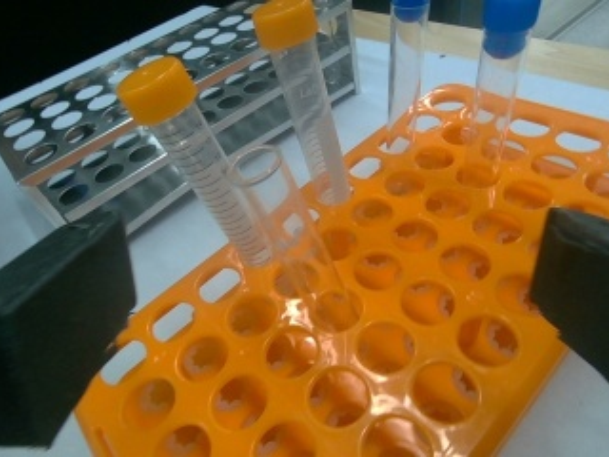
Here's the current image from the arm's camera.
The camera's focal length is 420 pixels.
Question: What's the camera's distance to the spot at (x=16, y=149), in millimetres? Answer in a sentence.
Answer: From the viewpoint of this photo, the spot at (x=16, y=149) is 229 mm away.

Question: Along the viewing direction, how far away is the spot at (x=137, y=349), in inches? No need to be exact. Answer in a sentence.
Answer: The distance from the camera to the spot at (x=137, y=349) is 7 in.

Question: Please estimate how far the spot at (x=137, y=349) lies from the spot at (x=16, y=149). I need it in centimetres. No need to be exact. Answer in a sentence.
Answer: The straight-line distance between the spot at (x=137, y=349) and the spot at (x=16, y=149) is 15 cm.

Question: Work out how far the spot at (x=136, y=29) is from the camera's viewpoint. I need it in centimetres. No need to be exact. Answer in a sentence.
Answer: The spot at (x=136, y=29) is at a depth of 65 cm.

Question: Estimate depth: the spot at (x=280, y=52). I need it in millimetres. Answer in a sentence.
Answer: In camera coordinates, the spot at (x=280, y=52) has a depth of 140 mm.

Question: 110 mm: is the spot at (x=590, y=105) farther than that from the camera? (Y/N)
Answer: Y.

